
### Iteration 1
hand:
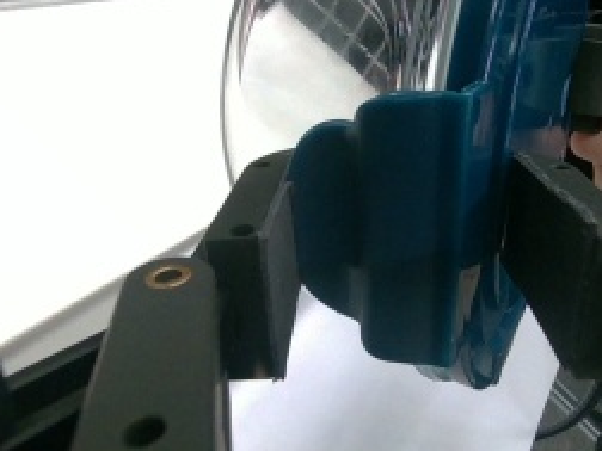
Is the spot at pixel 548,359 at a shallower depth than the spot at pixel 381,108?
No
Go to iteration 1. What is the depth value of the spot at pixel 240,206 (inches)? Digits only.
3.5

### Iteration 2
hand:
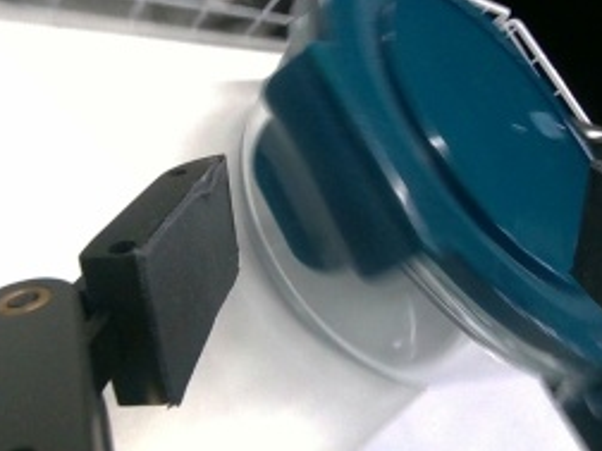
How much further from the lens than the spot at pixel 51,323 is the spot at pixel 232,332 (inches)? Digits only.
11.8
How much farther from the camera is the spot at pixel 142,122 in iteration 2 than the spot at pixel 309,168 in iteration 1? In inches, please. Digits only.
12.2
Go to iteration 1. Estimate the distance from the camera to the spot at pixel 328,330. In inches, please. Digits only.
19.1
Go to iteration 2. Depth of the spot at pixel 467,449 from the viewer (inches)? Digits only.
18.1
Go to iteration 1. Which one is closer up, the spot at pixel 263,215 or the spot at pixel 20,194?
spot at pixel 263,215
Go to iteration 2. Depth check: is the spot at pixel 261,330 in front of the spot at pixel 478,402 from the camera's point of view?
Yes
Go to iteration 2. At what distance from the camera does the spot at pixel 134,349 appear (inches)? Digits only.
3.3
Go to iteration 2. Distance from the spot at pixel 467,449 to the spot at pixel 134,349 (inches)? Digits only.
17.9
